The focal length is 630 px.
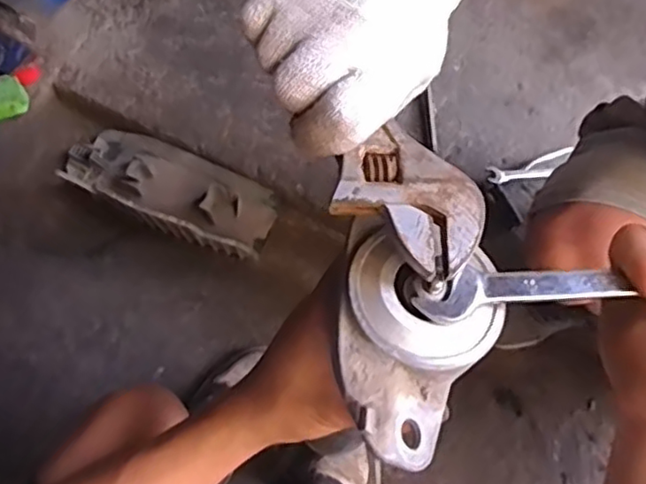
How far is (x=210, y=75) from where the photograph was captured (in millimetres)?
1300

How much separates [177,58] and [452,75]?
2.006ft

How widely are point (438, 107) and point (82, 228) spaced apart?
777 mm

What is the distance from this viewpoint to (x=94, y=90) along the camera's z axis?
4.157ft

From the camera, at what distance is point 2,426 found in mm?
872

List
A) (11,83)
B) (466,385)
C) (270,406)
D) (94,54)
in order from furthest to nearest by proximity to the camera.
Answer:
(94,54) → (11,83) → (466,385) → (270,406)

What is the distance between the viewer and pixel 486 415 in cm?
103.1

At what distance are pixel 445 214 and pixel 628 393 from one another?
11.6 cm

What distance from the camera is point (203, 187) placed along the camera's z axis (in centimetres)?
120.6

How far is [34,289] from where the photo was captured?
1.01 m

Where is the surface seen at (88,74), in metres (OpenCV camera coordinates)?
(-0.502, -0.358, 1.285)

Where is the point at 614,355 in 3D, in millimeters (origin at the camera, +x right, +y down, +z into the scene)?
(132, 51, 309)

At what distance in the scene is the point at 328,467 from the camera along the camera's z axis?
34.11 inches

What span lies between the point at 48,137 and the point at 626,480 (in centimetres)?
121.1

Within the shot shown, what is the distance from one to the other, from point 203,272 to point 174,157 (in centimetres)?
26.1

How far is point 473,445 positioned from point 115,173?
0.82 meters

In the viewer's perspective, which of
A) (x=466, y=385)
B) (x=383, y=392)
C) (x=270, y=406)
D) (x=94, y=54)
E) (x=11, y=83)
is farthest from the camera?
(x=94, y=54)

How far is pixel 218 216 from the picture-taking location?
1151mm

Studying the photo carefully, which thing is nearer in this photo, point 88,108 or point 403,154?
point 403,154

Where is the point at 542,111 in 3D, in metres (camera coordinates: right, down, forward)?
(0.459, -0.278, 1.368)

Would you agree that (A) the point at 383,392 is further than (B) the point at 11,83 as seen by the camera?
No

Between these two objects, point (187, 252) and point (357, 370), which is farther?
point (187, 252)

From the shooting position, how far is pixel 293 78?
283 mm
